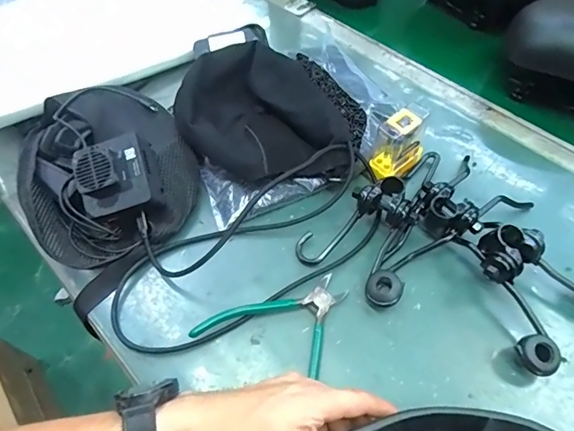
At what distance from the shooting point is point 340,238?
45.7cm

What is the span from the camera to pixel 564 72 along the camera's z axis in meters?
0.49

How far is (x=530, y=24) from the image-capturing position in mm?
506

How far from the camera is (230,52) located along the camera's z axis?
0.54 m

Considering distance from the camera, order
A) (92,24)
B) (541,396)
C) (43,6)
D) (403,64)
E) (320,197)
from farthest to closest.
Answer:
1. (92,24)
2. (43,6)
3. (403,64)
4. (320,197)
5. (541,396)

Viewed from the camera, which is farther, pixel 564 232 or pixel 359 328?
pixel 564 232

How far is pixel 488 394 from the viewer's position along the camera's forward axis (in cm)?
37.7

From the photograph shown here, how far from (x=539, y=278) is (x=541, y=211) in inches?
3.47

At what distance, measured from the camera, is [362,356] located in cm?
40.0

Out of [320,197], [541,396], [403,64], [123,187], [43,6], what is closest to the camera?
[541,396]

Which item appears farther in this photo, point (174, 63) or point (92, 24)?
point (92, 24)

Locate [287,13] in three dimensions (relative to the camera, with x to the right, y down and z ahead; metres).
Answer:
(0.001, -0.334, 0.703)

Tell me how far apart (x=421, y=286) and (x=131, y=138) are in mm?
339

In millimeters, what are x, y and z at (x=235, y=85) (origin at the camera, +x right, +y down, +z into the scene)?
(-66, -168, 550)

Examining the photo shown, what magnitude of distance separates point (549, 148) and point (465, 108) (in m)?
0.11

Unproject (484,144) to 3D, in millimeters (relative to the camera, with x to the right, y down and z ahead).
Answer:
(245, -88, 528)

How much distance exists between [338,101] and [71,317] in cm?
103.0

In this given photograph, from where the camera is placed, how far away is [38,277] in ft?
4.10

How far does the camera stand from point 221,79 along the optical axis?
537mm

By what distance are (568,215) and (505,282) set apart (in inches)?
5.66

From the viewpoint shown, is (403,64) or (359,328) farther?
(403,64)

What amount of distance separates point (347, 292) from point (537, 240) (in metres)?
0.18

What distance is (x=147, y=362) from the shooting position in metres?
0.41
